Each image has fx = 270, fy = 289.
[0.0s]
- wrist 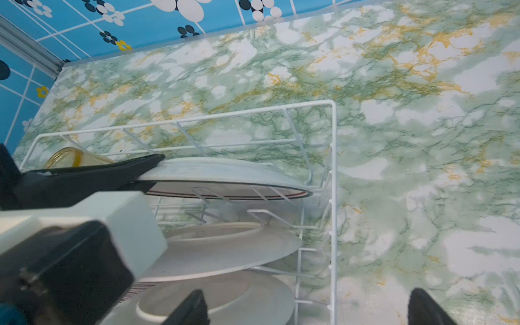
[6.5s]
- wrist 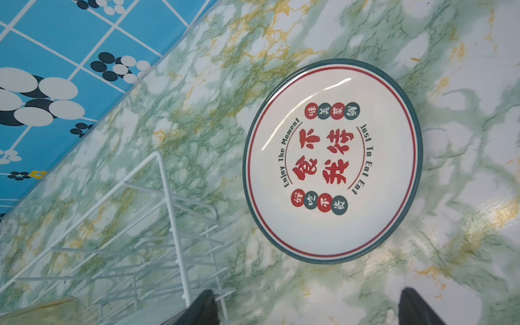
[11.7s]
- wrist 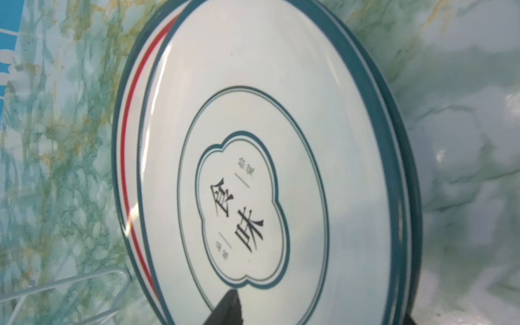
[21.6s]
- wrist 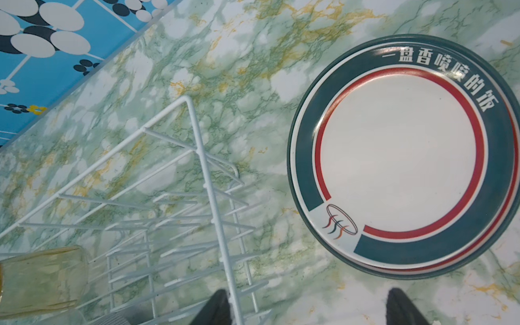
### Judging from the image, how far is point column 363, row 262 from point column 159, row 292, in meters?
0.293

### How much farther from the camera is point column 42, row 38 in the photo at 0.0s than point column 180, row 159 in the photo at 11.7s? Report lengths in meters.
0.605

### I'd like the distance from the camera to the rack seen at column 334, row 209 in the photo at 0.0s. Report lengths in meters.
0.221

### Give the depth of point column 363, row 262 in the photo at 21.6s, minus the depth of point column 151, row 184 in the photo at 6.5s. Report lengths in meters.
-0.261

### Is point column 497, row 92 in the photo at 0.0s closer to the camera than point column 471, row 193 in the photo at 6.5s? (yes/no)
No.

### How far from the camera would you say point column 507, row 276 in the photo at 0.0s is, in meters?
0.230

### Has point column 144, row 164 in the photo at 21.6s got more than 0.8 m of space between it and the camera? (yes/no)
No.

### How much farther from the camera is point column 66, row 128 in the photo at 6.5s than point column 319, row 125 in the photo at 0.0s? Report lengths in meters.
0.279

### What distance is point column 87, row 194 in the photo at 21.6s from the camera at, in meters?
0.528

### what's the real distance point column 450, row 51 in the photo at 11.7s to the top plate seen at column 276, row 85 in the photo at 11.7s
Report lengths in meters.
0.068

